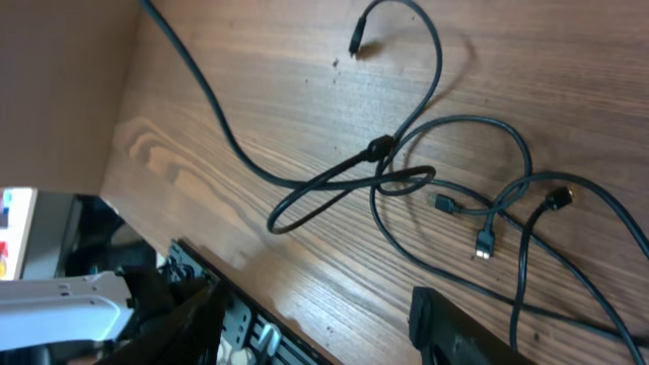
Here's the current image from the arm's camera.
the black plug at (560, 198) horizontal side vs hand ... Right.
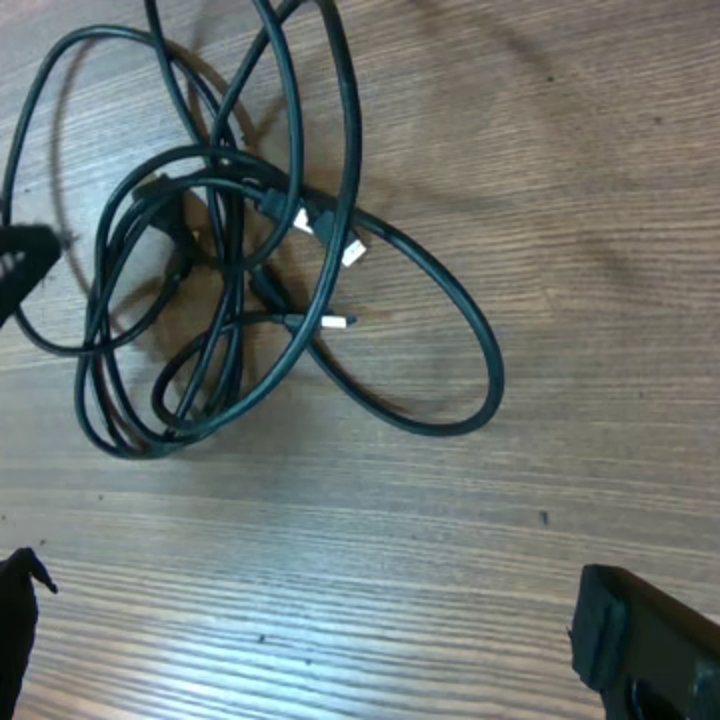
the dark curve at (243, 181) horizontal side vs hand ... Left.
